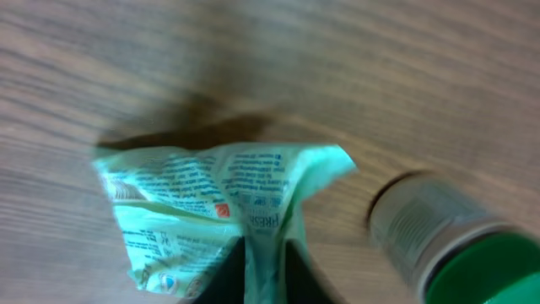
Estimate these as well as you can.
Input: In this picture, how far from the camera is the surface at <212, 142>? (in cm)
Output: 15.1
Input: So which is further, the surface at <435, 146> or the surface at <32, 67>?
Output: surface at <435, 146>
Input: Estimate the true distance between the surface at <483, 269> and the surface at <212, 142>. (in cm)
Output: 15.0
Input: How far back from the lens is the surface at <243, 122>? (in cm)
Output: 15.0
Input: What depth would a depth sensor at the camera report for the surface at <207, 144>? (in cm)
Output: 15.1
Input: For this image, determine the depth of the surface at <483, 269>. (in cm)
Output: 13.2
